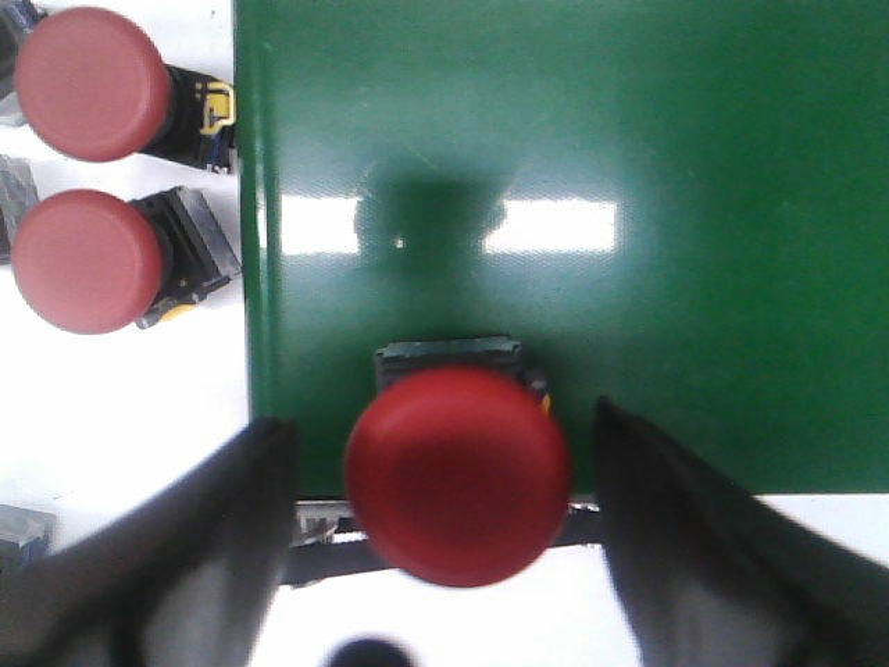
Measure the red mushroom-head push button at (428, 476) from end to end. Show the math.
True span ≈ 4.3 cm
Edges: (346, 476), (568, 476)
Span in the image = 568 − 346 = 222 px
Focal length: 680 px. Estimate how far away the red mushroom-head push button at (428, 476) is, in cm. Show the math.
Depth = focal length × true span ÷ span in the image = 680 × 4.3 ÷ 222 = 13.2 cm
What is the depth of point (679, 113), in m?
0.18
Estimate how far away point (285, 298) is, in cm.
18.5
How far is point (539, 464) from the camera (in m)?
0.13
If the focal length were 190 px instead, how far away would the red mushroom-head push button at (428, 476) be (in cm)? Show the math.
Depth = focal length × true span ÷ span in the image = 190 × 4.3 ÷ 222 = 3.7 cm
